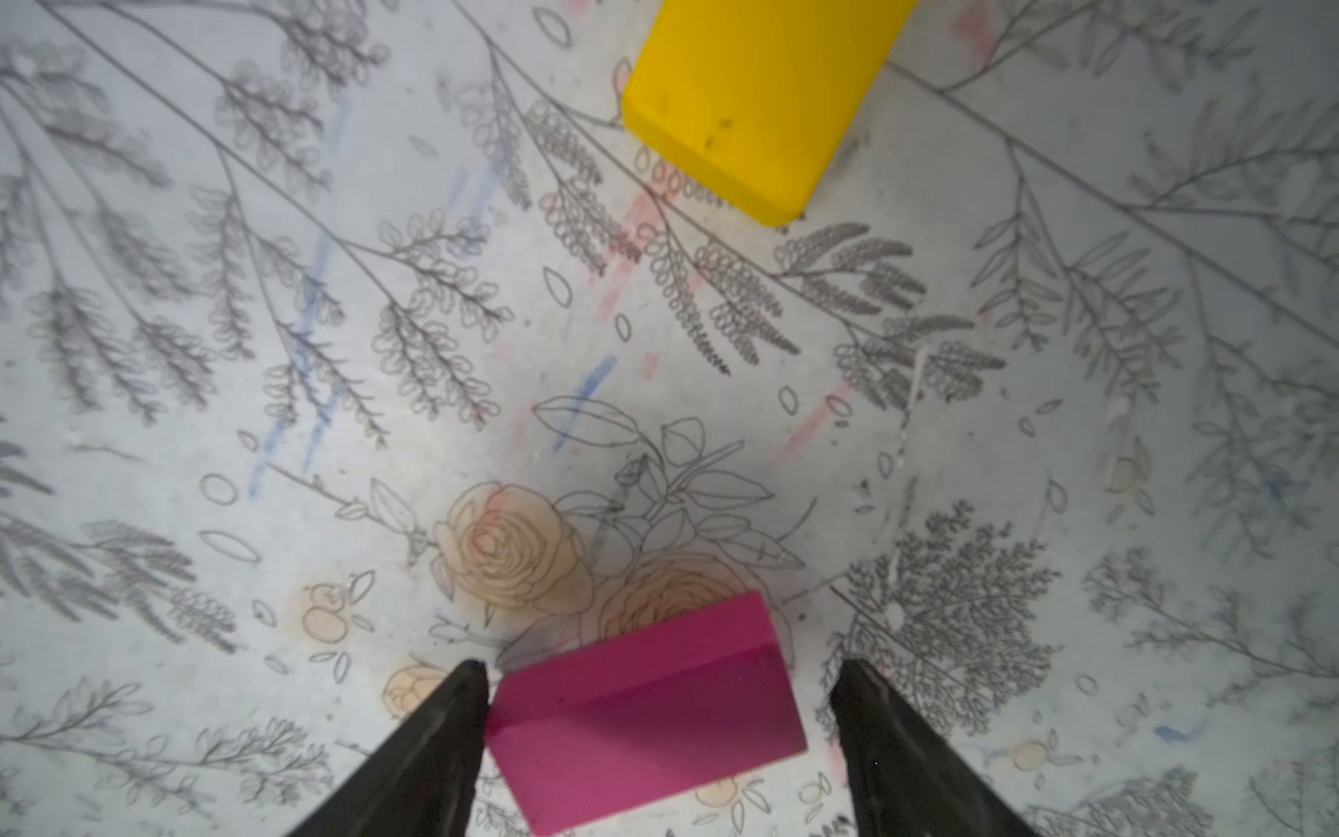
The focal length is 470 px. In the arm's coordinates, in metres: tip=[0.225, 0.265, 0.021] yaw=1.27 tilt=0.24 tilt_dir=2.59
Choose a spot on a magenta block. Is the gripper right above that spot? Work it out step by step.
Magenta block: pixel (662, 710)
Where the gripper would land: (666, 685)
Offset right in the picture ≈ 0.000 m
Offset up in the picture ≈ -0.002 m
Picture right, in the arm's axes = (cos(yaw), sin(yaw)) = (cos(1.27), sin(1.27)) = (0.296, 0.955)
Picture up, in the arm's axes = (-sin(yaw), cos(yaw)) = (-0.955, 0.296)
Move = offset right × picture right + offset up × picture up = 0.000 × (0.296, 0.955) + (-0.002) × (-0.955, 0.296) = (0.002, -0.001) m
Goal = tip + move = (0.225, 0.265) + (0.002, -0.001) = (0.227, 0.264) m
Distance to move = √(0.002² + (-0.001)²) = 0.002 m
Lined up (within 0.02 m)? 0.002 < 0.02, so yes
